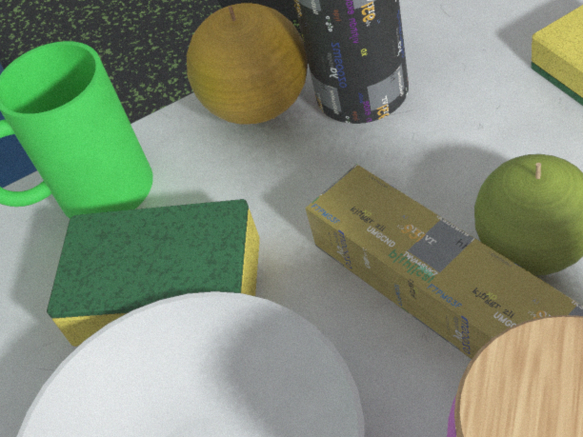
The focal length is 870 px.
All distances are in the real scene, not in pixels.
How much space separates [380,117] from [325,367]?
0.676ft

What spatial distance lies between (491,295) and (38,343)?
27.0 cm

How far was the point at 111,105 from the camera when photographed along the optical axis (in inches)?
20.94

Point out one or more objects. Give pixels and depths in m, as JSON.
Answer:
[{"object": "box", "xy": [429, 263], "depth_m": 0.461}, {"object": "sponge", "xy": [150, 261], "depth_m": 0.500}, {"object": "mug", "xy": [67, 137], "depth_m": 0.517}]

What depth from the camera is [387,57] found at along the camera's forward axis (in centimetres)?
54.8

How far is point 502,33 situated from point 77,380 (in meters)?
0.378

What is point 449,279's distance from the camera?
1.484 ft

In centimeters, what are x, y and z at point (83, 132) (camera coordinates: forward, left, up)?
(51.9, 12.3, 5.1)

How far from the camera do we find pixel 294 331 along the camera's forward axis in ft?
1.477

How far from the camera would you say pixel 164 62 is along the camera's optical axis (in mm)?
1916

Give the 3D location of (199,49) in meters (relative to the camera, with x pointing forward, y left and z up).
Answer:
(0.566, 0.060, 0.109)

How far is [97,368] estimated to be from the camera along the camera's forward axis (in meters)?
0.466

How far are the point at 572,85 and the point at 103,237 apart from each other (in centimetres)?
31.2

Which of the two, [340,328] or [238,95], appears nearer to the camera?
[340,328]

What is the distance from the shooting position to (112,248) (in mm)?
512

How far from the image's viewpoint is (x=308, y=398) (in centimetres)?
44.8
